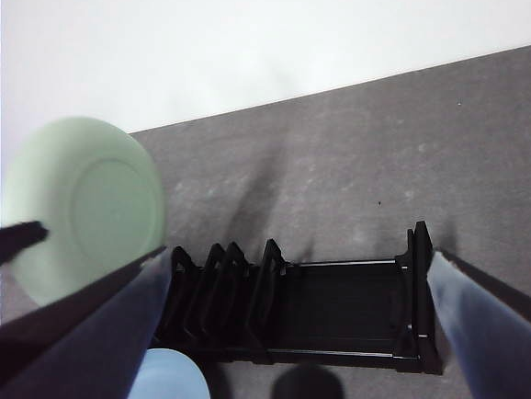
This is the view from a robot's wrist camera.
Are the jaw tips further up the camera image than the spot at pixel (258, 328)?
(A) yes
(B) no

A

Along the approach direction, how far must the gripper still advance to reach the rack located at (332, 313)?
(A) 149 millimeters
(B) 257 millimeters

B

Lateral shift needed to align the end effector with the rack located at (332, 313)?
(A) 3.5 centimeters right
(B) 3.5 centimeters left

A

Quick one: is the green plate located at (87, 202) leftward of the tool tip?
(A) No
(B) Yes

B

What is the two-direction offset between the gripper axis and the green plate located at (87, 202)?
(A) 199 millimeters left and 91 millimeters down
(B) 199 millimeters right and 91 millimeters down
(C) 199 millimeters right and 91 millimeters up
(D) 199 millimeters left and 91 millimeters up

A

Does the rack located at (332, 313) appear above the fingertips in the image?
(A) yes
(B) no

B

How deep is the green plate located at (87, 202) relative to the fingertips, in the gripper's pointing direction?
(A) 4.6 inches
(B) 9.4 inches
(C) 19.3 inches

B

